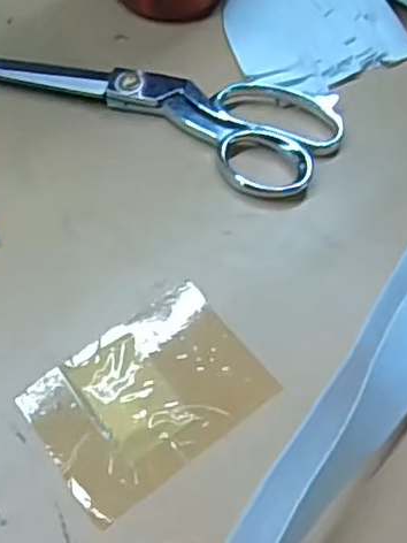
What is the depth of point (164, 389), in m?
0.327
